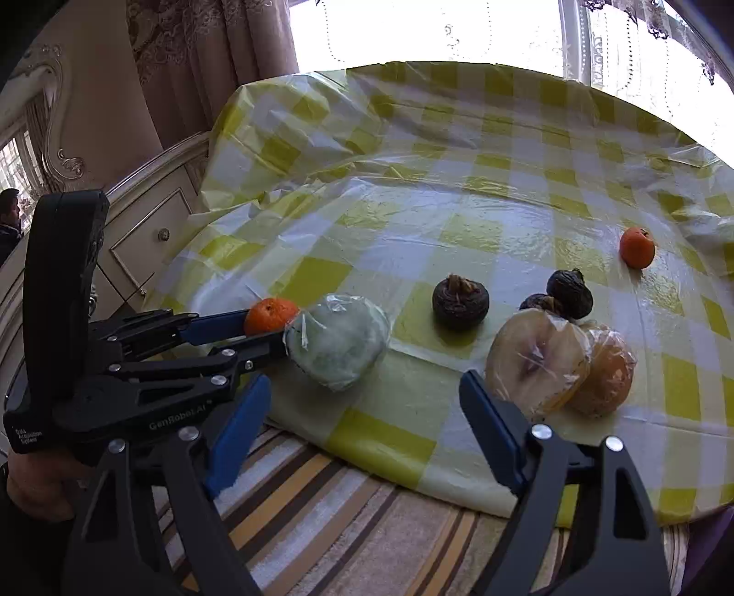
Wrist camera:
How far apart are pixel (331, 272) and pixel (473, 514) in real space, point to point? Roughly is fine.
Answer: 0.21 m
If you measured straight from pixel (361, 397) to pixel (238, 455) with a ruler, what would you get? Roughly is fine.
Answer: 0.10 m
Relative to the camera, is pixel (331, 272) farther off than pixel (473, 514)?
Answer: Yes
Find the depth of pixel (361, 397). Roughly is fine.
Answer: 0.17 m
